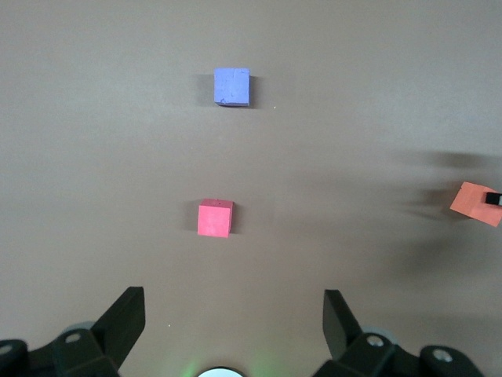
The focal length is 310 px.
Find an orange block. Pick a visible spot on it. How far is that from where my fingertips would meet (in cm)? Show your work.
Where the fingertips would meet: pixel (234, 307), depth ≈ 16.4 cm
Orange block: pixel (469, 203), depth ≈ 58.2 cm
Forward = object depth - fingertip depth = 58.2 - 16.4 = 41.8 cm
Right of the fingertips ≈ 42.8 cm
Down from the fingertips ≈ -3.9 cm
Straight-line distance = √(forward² + right² + down²) = √(41.8² + 42.8² + (-3.9)²) = 60.0 cm
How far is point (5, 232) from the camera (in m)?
0.65
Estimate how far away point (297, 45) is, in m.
0.57
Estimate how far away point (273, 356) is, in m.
0.70
